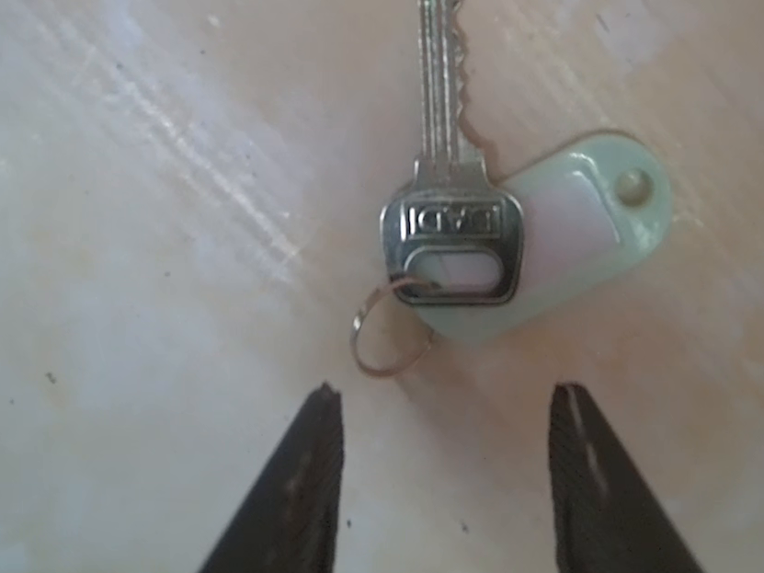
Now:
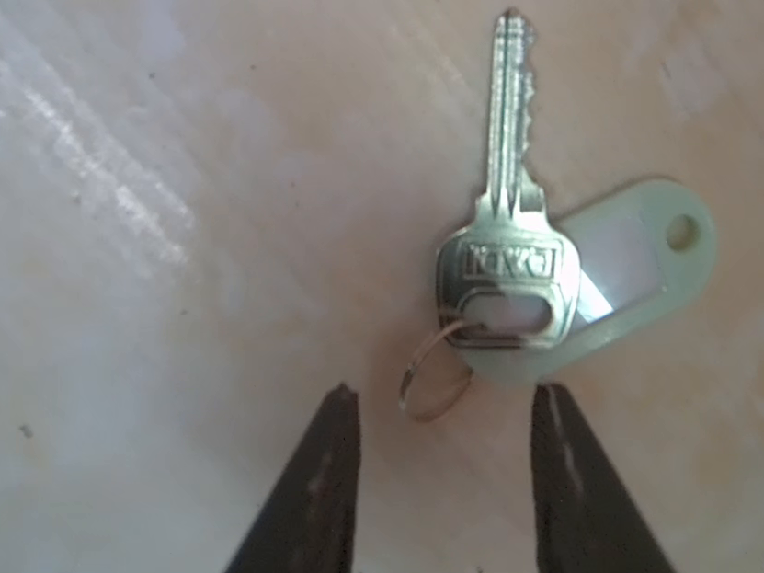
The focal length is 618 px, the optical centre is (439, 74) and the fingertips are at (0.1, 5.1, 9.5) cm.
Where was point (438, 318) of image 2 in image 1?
[388, 276]
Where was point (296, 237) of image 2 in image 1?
[257, 205]
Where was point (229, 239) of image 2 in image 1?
[197, 208]
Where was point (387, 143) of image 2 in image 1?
[330, 113]
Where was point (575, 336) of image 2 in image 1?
[528, 292]
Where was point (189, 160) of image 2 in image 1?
[156, 139]
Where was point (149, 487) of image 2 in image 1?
[155, 429]
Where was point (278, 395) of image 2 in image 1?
[251, 350]
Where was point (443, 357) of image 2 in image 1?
[398, 314]
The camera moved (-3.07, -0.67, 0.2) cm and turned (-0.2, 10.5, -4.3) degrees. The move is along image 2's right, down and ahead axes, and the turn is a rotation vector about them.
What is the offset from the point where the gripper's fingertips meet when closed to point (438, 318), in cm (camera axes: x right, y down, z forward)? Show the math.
Same point in image 1: (388, 276)
Lens distortion: small
Without the rotation = (388, 276) rotated by (0.2, -10.5, 4.3) degrees = (255, 272)
Parallax in x = 255 - 438 = -183 px
Pixels from centre = 255 - 439 = -184 px
Depth = (focal length × move right - pixels from centre × move ahead) / parallax = (618 × (-3.07) - (-184) × 0.2) / (-183) = (-1897.26 - (-36.8)) / (-183) = -1860.46 / (-183) = 10.2 cm
Right of the camera ≈ 0.0 cm
Down from the camera ≈ 3.8 cm
From the fingertips = (right, down, depth) - fingertips = (0.0, 3.8, 10.2) - (0.1, 5.1, 9.5) = (-0.1, -1.3, 0.7) cm
Between the fingers? maybe
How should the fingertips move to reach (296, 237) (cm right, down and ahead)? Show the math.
Same point in image 1: (257, 205)
Lens distortion: small
Without the rotation = (257, 205) rotated by (0.2, -10.5, 4.3) degrees = (115, 193)
Parallax in x = 115 - 296 = -181 px
Pixels from centre = 115 - 439 = -324 px
Depth = (focal length × move right - pixels from centre × move ahead) / parallax = (618 × (-3.07) - (-324) × 0.2) / (-181) = (-1897.26 - (-64.8)) / (-181) = -1832.46 / (-181) = 10.1 cm
Right of the camera ≈ -2.4 cm
Down from the camera ≈ 2.5 cm
From the fingertips = (right, down, depth) - fingertips = (-2.4, 2.5, 10.1) - (0.1, 5.1, 9.5) = (-2.5, -2.6, 0.6) cm
Between the fingers? no
